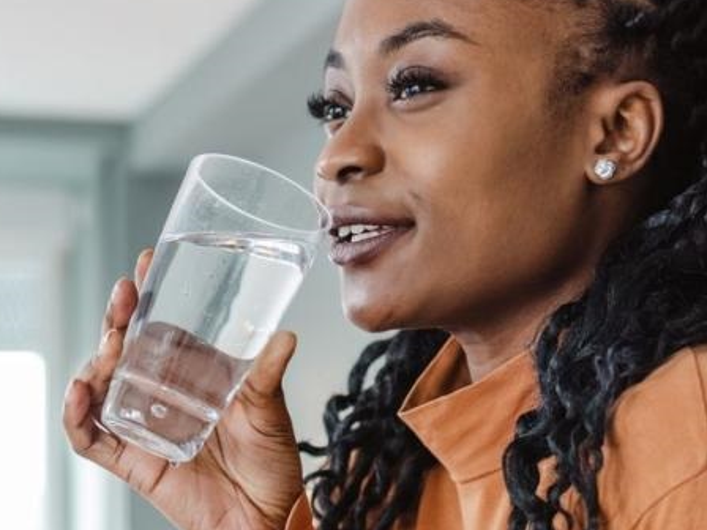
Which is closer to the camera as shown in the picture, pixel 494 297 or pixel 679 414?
pixel 679 414

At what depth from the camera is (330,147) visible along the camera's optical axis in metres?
1.05

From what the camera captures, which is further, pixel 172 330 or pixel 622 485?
pixel 172 330

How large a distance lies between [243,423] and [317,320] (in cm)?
371

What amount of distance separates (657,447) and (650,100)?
10.2 inches

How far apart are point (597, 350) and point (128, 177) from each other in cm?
492

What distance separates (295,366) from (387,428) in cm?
386

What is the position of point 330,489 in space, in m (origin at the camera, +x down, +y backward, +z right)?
(0.17, -1.25, -0.02)

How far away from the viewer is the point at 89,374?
112 cm

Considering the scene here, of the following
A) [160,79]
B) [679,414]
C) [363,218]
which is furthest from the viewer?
[160,79]

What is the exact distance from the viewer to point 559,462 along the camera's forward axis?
92 cm

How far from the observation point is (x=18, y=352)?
6.37 metres

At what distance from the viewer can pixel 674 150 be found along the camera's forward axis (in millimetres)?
1079

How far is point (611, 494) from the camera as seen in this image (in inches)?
35.2

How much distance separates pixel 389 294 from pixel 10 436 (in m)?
5.51

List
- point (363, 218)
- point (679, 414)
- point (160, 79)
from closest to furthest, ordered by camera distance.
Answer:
point (679, 414) < point (363, 218) < point (160, 79)

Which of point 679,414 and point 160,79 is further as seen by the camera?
point 160,79

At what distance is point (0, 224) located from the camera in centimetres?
632

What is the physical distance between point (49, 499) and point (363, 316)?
5.53 meters

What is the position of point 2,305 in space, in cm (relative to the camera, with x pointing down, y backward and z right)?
(15, -637, -133)

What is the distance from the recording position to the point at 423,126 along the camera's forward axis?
3.37 ft

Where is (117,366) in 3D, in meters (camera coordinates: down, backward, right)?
(0.07, -1.11, -0.15)

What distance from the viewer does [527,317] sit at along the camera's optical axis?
107 cm
